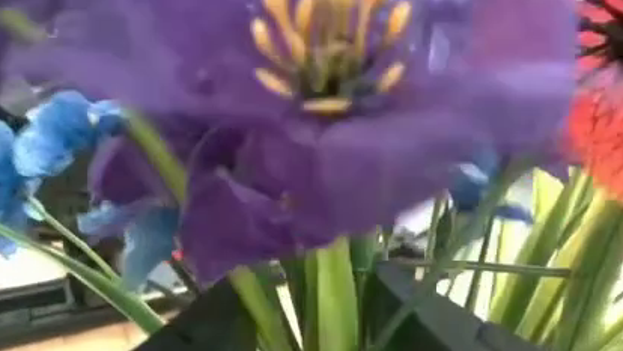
Given the spot at (608,318) and the spot at (369,44), return the one closer to the camera. That's the spot at (369,44).
Given the spot at (455,83) and the spot at (80,293), return the one closer to the camera. That's the spot at (455,83).
Given the spot at (571,344) and the spot at (310,202), return the one closer to the camera. That's the spot at (310,202).
Report the depth value at the spot at (366,192). Answer in centimetres. Round it. The spot at (366,192) sits about 7 centimeters away.
How far would I have to move to get from the spot at (80,293) to the spot at (369,44) in a straight line, in centimetres? Round it. Looks like 48 centimeters.
In the actual world, the spot at (608,318) is how far from the spot at (455,83), in centimetres? Round it. Just about 9 centimeters.
